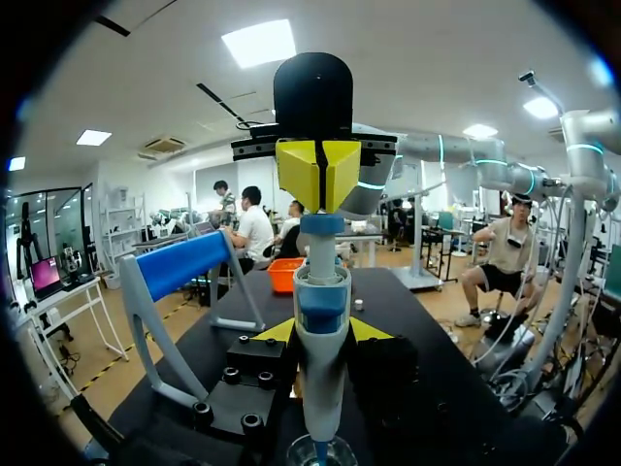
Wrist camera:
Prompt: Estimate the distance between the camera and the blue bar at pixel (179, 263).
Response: Roughly 0.29 m.

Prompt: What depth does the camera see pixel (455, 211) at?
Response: The depth is 3.64 m.

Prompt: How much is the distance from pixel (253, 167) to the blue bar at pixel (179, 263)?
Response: It comes to 5.75 m.

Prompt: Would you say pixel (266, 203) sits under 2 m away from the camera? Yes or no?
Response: no

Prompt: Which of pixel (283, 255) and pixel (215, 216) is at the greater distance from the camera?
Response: Pixel (215, 216), it's more distant.

